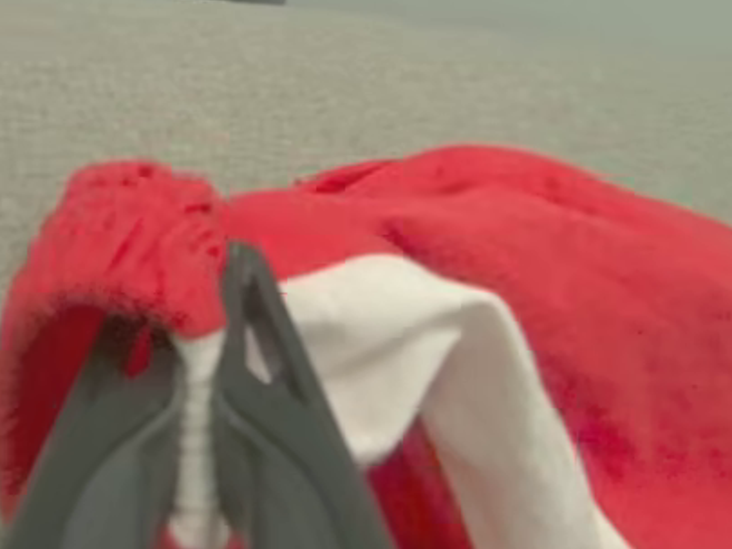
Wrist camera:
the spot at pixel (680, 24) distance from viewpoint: 0.910 m
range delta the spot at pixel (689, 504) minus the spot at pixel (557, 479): 0.067 m
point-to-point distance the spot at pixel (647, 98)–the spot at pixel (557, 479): 0.318 m
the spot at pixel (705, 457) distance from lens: 0.207 m
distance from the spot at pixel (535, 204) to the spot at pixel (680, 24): 0.794 m
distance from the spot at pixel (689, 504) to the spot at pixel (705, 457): 0.012 m
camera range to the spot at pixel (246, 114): 0.293 m
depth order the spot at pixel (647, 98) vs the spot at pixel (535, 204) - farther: The spot at pixel (647, 98)
